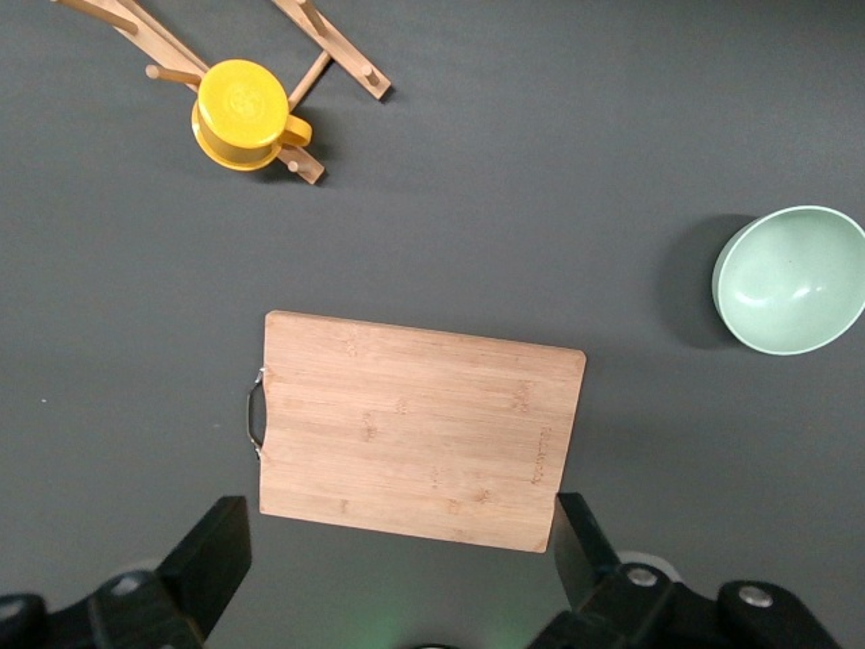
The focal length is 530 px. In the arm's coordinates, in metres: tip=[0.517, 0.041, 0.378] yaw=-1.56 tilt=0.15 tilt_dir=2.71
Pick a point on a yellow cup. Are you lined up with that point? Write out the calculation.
Yellow cup: at (245, 114)
Going straight down, the gripper lands at: (450, 306)
Error right in the image: about -0.151 m
Error up in the image: about 0.173 m
Image right, in the arm's axes = (cos(yaw), sin(yaw)) = (cos(-1.56), sin(-1.56)) = (0.011, -1.000)
Image up, in the arm's axes = (-sin(yaw), cos(yaw)) = (1.000, 0.011)
Move = error right * image right + error up * image up = -0.151 * (0.011, -1.000) + 0.173 * (1.000, 0.011) = (0.171, 0.153) m
New position = tip + move = (0.517, 0.041) + (0.171, 0.153) = (0.688, 0.194) m
Length of the move = sqrt(0.171^2 + 0.153^2) = 0.229 m
Lined up (within 0.02 m)? 0.229 >= 0.02, so no
